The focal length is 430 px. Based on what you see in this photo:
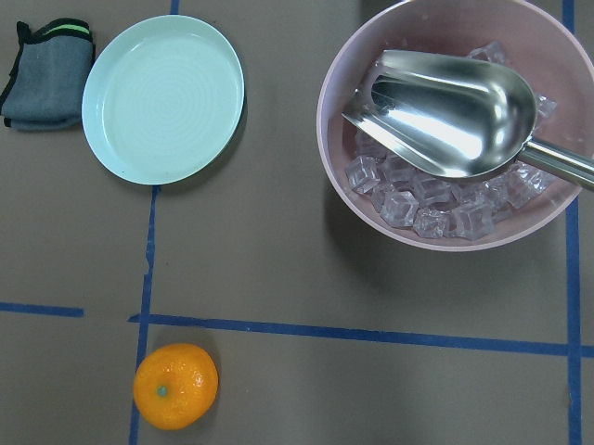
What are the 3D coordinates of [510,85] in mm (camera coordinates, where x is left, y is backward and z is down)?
(-154, -312, -99)

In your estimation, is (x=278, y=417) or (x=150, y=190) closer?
(x=278, y=417)

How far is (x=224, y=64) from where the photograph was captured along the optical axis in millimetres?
462

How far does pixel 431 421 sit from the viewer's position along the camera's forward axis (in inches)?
15.02

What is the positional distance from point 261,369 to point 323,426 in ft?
0.256

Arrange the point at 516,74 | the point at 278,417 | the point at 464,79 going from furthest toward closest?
the point at 278,417 > the point at 464,79 > the point at 516,74

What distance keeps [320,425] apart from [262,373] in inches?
2.84

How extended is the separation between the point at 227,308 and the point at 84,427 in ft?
0.656

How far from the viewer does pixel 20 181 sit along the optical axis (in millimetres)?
501

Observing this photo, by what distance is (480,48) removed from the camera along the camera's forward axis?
14.35 inches

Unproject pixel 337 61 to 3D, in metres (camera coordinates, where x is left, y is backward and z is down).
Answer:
(-0.031, -0.337, -0.125)

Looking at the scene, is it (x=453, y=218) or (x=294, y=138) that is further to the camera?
(x=294, y=138)

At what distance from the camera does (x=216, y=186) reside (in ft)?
1.479

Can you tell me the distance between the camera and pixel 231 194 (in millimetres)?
447

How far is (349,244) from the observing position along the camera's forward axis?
41.6 centimetres

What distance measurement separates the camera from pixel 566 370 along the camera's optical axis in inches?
14.38

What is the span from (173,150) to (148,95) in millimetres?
73

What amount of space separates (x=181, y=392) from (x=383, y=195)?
0.247 metres

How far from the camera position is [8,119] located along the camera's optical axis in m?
0.502

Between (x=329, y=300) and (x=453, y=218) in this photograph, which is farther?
(x=329, y=300)

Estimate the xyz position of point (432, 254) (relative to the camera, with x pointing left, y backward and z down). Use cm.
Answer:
(-12.5, -39.9, 3.1)

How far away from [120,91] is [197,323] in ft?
0.898

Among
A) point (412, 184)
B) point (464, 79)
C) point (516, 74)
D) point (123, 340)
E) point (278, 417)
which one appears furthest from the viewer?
point (123, 340)
